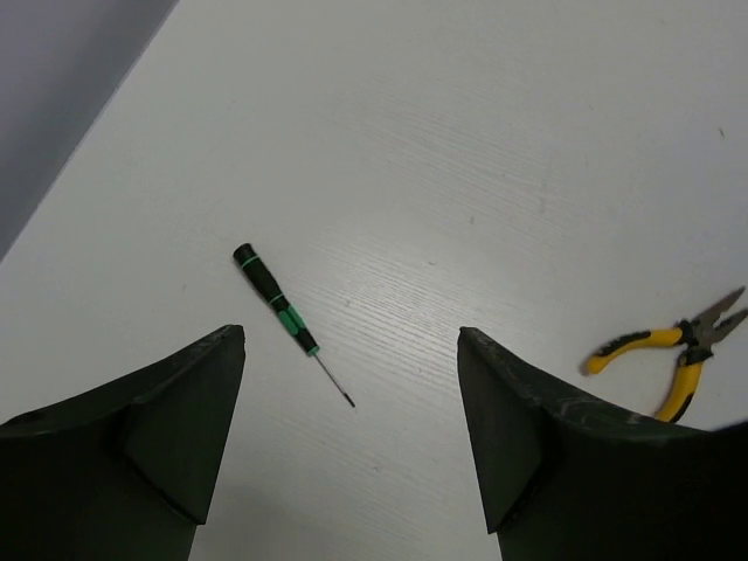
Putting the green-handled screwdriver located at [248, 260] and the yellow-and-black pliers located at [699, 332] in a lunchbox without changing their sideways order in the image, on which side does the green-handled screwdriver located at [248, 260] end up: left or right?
left
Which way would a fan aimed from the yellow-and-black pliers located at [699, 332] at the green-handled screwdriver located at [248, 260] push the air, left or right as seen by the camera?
left
